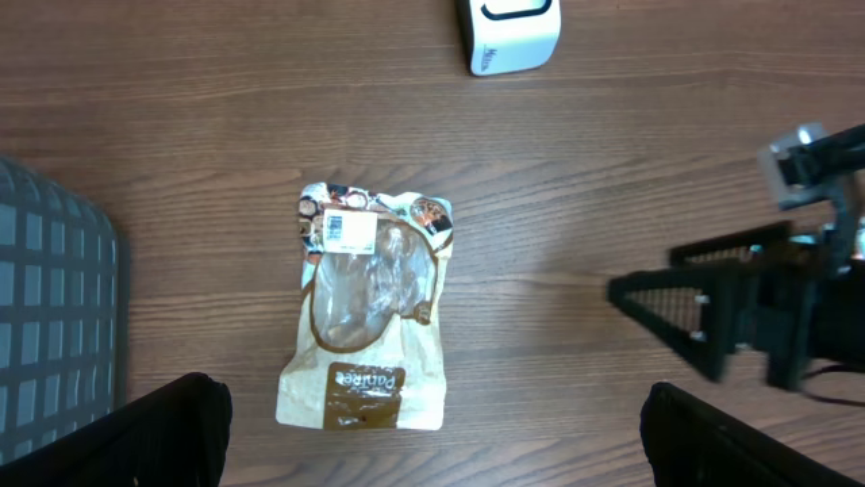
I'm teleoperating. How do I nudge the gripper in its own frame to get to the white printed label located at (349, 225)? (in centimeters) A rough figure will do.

left by 8 centimeters, down by 9 centimeters, forward by 31 centimeters

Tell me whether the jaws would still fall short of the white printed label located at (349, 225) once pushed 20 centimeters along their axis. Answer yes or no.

yes

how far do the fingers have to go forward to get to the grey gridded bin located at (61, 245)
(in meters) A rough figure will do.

0.21 meters

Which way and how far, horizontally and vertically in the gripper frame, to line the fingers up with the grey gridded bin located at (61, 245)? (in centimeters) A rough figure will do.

left by 27 centimeters, down by 7 centimeters

